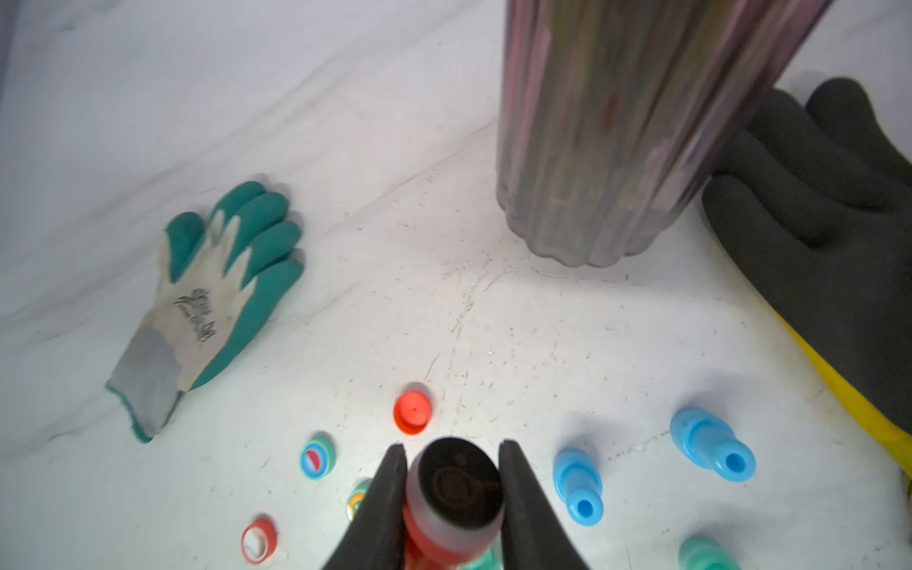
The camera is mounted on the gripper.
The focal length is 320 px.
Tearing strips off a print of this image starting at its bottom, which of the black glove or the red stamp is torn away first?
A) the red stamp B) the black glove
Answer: A
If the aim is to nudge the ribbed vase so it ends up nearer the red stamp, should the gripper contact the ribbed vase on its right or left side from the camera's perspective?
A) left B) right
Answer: B
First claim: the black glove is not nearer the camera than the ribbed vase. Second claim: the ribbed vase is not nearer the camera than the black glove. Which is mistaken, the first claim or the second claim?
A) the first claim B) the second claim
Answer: B
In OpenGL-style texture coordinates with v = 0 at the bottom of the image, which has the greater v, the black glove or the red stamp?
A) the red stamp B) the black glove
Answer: B
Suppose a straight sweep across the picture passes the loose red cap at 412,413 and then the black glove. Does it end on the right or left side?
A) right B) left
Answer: A
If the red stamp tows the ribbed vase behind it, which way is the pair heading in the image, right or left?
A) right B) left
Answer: B
